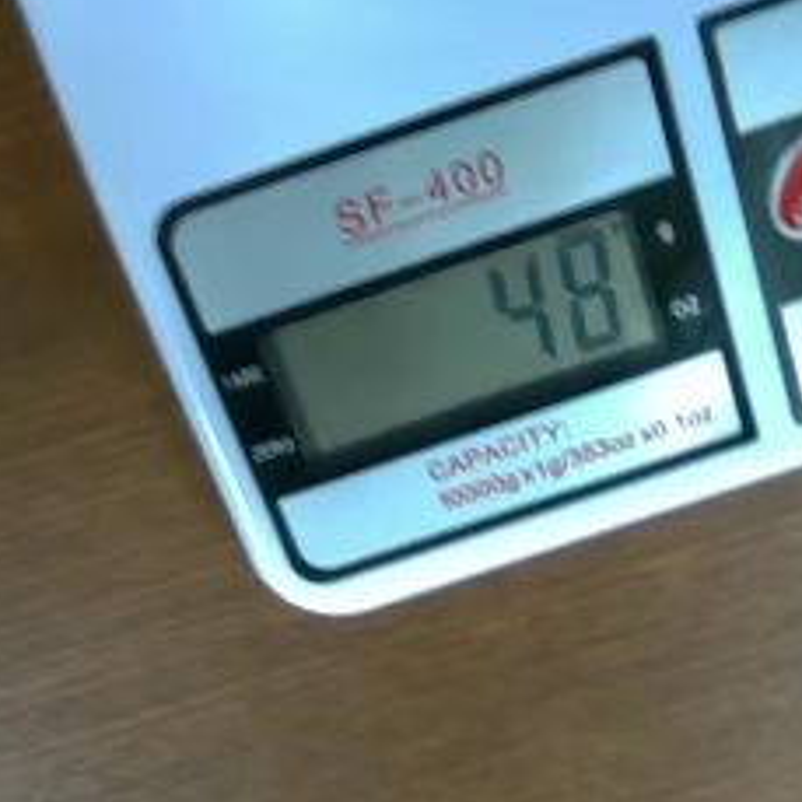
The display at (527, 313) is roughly 18 mm across.
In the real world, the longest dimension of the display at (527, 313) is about 51 mm.
